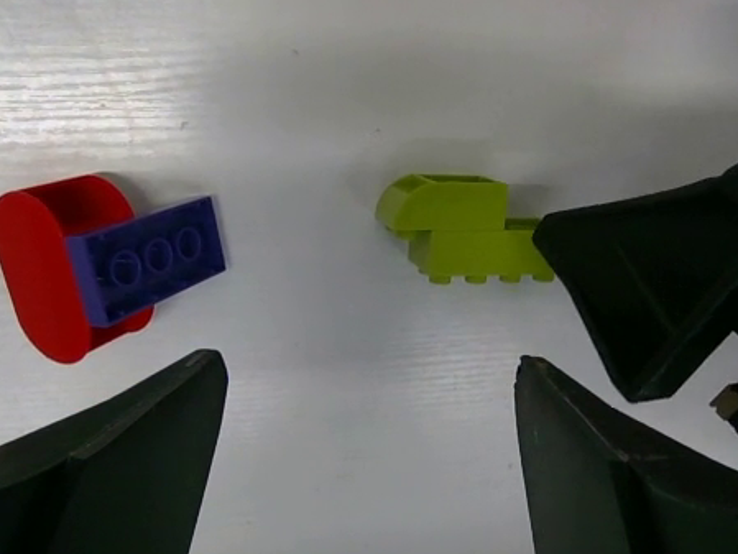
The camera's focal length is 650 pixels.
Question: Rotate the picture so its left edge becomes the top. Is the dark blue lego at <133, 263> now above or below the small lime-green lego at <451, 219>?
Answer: above

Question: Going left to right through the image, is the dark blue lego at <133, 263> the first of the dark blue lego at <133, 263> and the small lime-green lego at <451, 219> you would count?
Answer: yes

